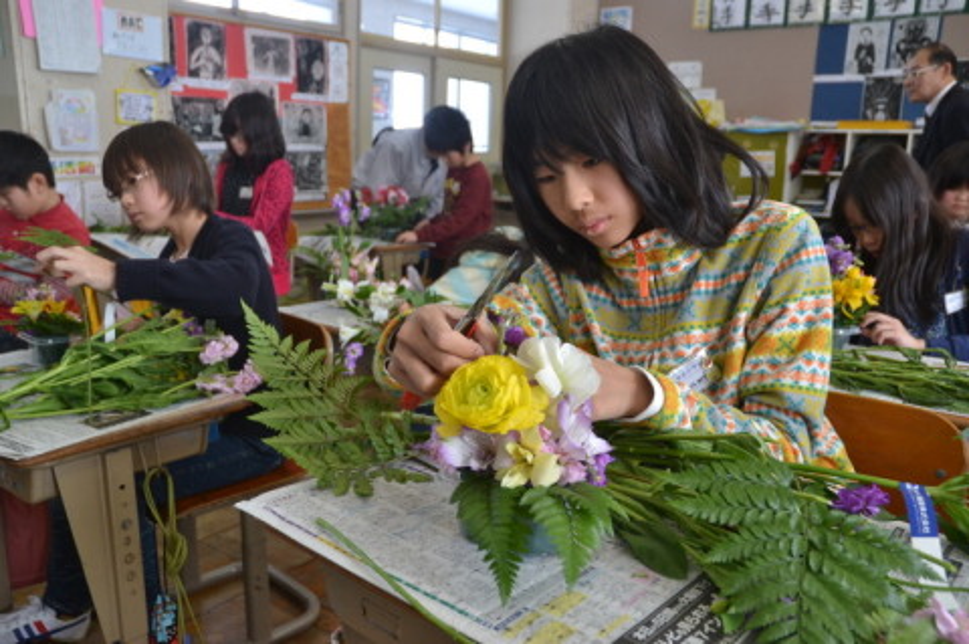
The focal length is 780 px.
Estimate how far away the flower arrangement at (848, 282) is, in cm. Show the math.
Edges: (838, 235), (849, 328)
Physical span ≈ 24.1 cm
Apparent span = √((849 - 838)² + (328 - 235)²) = 94 px
Distance from the camera = focal length · physical span / apparent span = 780 · 24.1 / 94 = 200.0 cm
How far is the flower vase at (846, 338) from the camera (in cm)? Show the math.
Edges: (833, 333), (859, 333)
Physical span ≈ 6.9 cm
Apparent span = 859 - 833 = 26 px
Distance from the camera = focal length · physical span / apparent span = 780 · 6.9 / 26 = 207.0 cm
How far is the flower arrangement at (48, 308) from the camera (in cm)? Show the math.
Edges: (12, 325), (84, 325)
Physical span ≈ 17.2 cm
Apparent span = 84 - 12 = 72 px
Distance from the camera = focal length · physical span / apparent span = 780 · 17.2 / 72 = 186.3 cm
